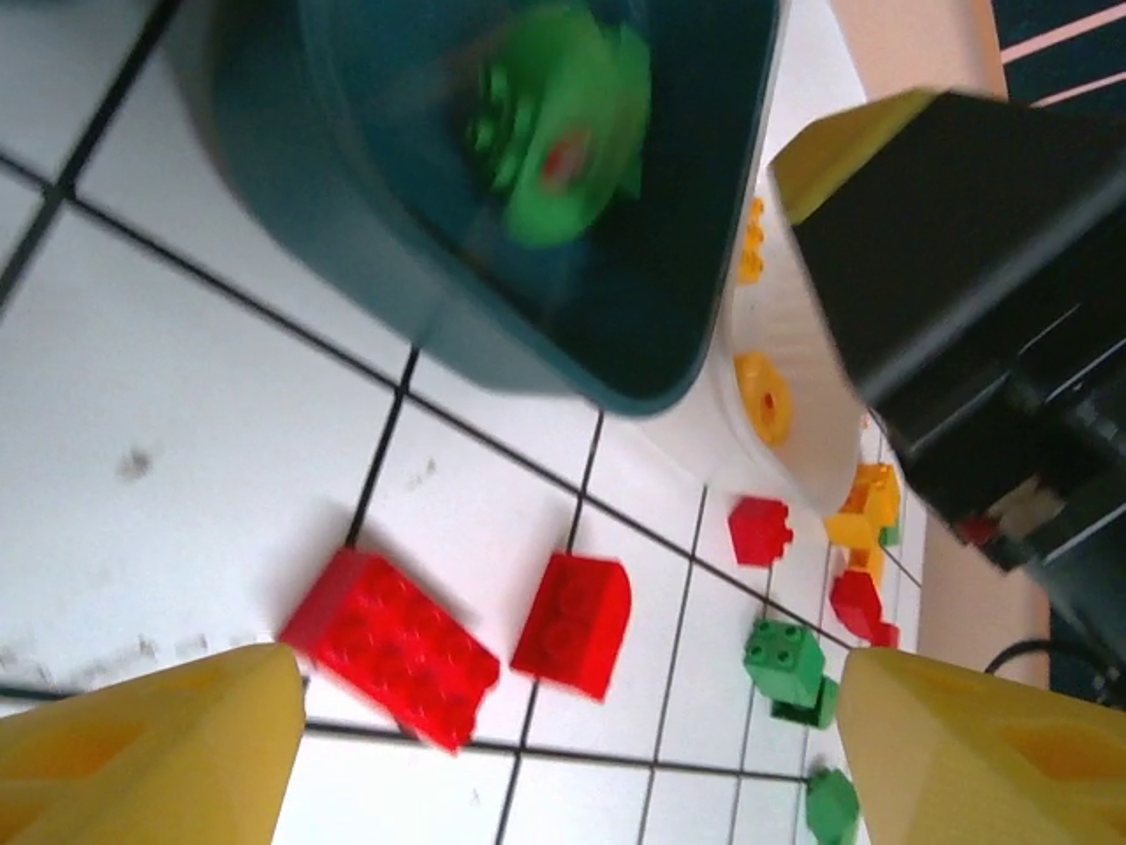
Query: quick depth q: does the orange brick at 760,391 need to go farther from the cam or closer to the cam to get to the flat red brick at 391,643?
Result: closer
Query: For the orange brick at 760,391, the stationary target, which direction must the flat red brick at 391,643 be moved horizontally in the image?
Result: right
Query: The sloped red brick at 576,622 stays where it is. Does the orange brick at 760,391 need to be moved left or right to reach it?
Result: left
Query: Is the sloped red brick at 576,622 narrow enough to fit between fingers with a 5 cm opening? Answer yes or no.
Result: yes
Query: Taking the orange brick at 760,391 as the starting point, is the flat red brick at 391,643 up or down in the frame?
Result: down
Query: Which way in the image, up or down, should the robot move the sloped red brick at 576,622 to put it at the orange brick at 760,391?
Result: up
